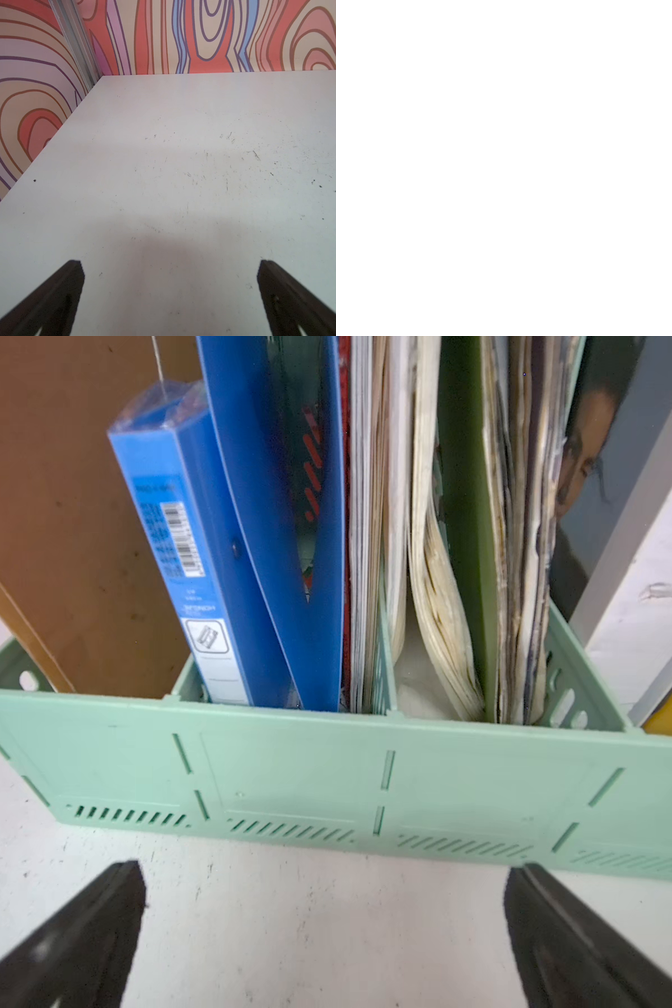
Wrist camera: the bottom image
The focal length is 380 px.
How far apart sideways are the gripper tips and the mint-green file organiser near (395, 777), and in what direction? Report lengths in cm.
right: 2.2
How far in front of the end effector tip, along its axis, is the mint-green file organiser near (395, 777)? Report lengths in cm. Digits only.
5.3
